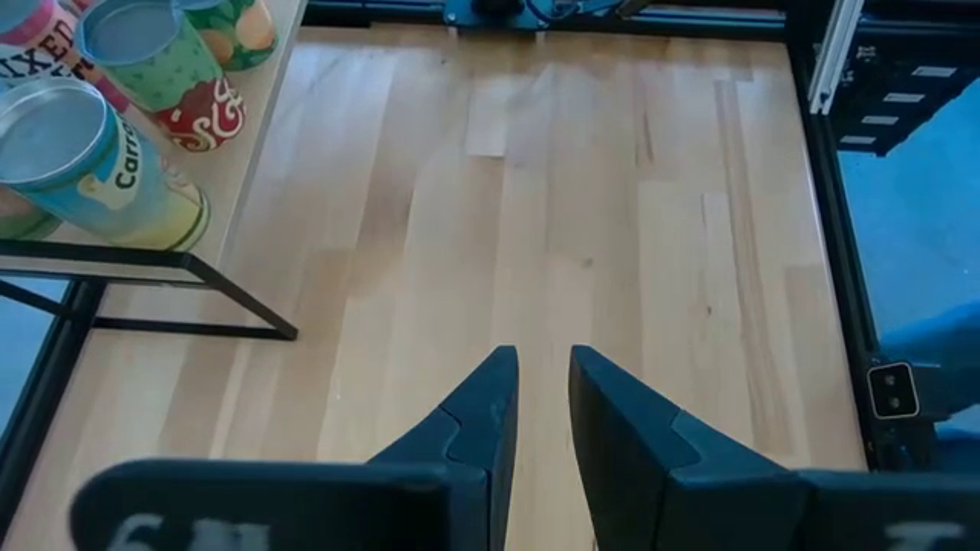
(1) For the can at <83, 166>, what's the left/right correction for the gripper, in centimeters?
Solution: left: 22.2
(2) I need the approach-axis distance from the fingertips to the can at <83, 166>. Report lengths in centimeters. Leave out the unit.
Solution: 15.9
